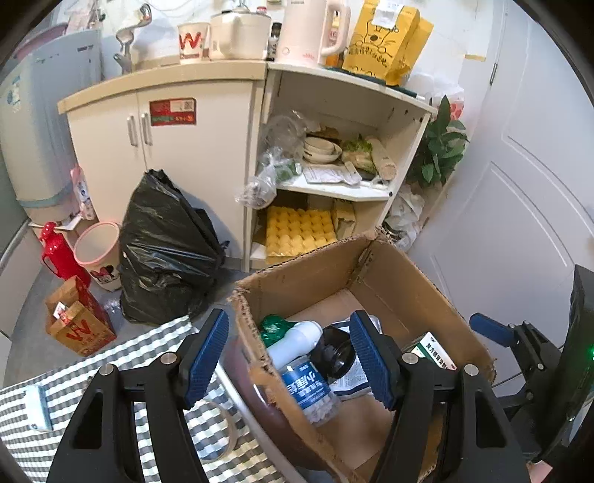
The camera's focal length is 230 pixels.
Say which is more distant from the camera: the checked cloth at pixel 141,352 or the black rubbish bag at pixel 167,253.

the black rubbish bag

Say which is more distant from the camera: the pink bin at pixel 98,249 or the white cupboard at pixel 193,148.

the pink bin

Say which is more distant from the camera: the spot at 165,118 or the spot at 178,158.

the spot at 178,158

Say which is more distant from the camera: the spot at 254,108 or the spot at 370,427.

the spot at 254,108

